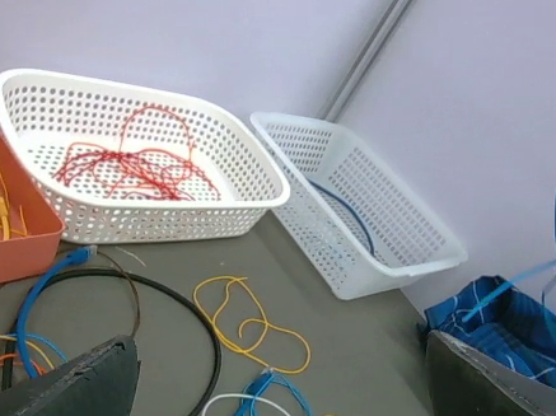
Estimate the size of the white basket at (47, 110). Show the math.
Physical span ≈ 33.5 cm
Opposite edges: (11, 148), (287, 195)
Apparent span = √((287 − 11)² + (195 − 148)²) = 280 px
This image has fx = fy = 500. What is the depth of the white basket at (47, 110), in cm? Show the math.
Depth = focal length × physical span ÷ apparent span = 500 × 33.5 ÷ 280 = 59.8 cm
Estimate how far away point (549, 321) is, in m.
0.672
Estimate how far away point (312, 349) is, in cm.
62.3
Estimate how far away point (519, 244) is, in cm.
74.2
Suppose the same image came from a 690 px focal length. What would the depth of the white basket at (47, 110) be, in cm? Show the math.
Depth = focal length × physical span ÷ apparent span = 690 × 33.5 ÷ 280 = 82.6 cm
